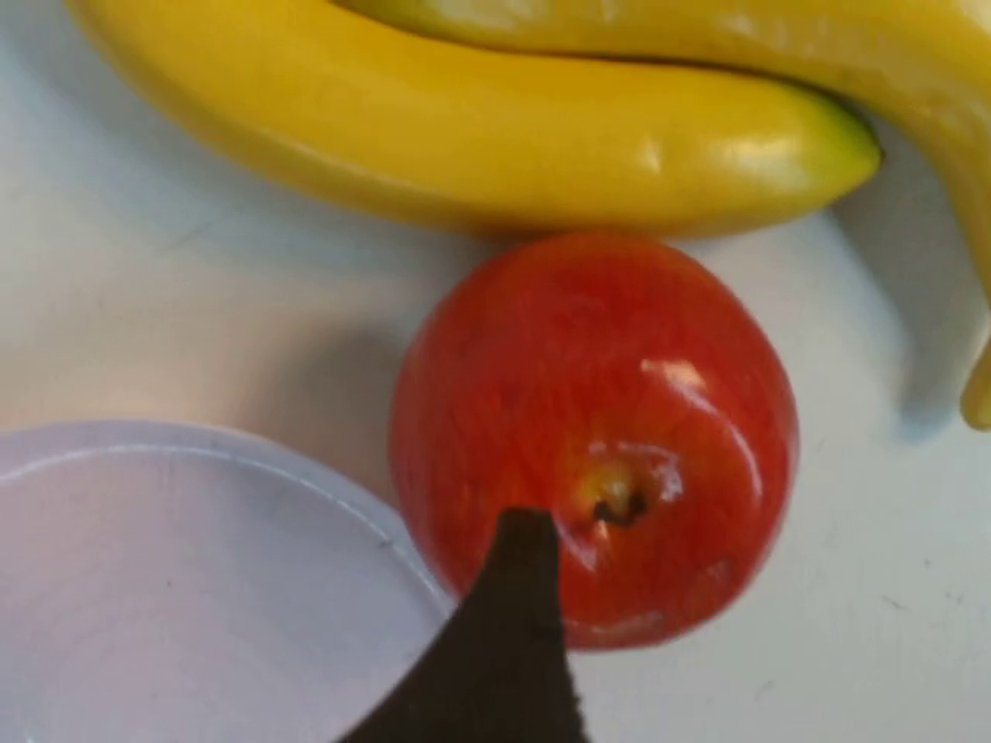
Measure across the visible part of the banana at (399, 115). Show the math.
True size ≈ 15.4 cm
Opposite edges: (117, 66), (841, 193)
Apparent size = sqrt((841 - 117)^2 + (193 - 66)^2) = 735 px
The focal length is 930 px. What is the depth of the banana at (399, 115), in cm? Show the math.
Distance from the camera = focal length * true size / apparent size = 930 * 15.4 / 735 = 19.5 cm
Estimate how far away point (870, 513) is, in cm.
25.7
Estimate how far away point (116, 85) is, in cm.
22.3
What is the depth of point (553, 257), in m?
0.18
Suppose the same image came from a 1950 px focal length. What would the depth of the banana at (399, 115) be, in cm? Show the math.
Distance from the camera = focal length * true size / apparent size = 1950 * 15.4 / 735 = 40.9 cm
